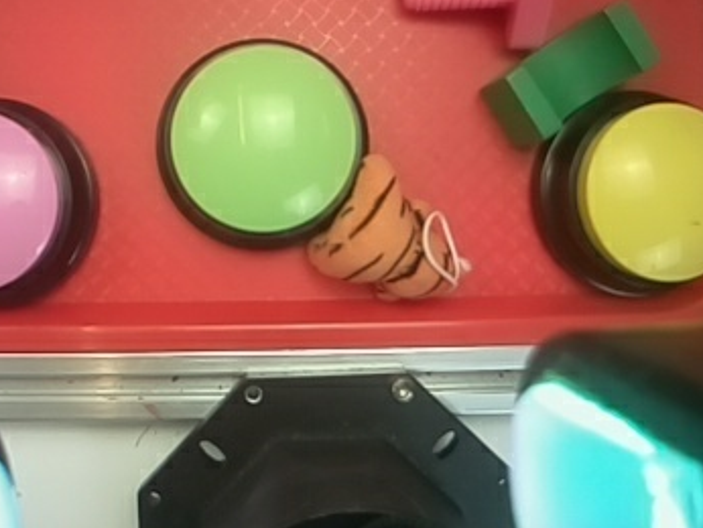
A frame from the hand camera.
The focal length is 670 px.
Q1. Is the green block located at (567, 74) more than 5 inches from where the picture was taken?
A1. Yep.

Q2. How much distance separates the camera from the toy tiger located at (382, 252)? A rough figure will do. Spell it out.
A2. Ten inches.

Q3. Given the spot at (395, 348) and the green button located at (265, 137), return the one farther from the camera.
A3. The spot at (395, 348).

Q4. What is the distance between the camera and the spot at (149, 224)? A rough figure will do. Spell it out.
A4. Eleven inches.

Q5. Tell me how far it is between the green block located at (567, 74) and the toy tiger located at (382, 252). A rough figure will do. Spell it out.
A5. Four inches.

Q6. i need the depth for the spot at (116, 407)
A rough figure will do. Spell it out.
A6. Eleven inches.

